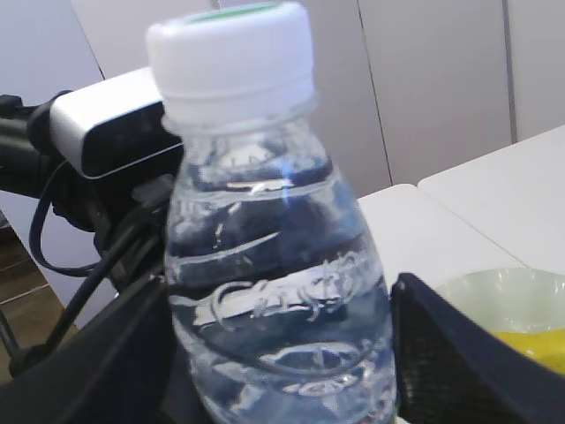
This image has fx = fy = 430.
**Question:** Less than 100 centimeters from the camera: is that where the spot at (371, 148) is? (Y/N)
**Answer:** N.

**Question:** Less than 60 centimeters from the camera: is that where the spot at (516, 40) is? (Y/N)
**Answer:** N.

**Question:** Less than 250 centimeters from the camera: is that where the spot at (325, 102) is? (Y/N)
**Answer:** Y.

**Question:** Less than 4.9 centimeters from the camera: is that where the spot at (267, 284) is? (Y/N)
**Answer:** N.

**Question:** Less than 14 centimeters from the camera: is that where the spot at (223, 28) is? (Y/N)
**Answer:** Y.

